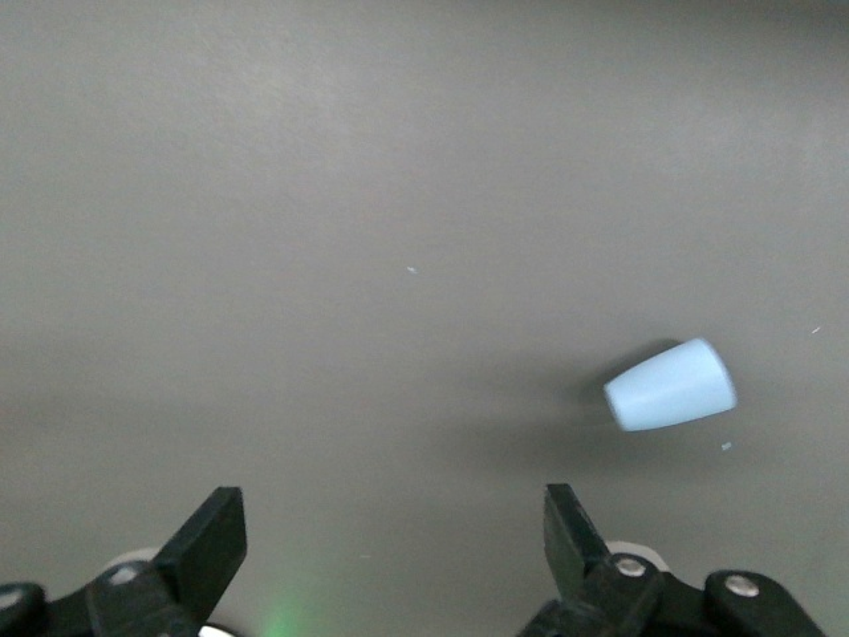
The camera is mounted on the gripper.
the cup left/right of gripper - Right
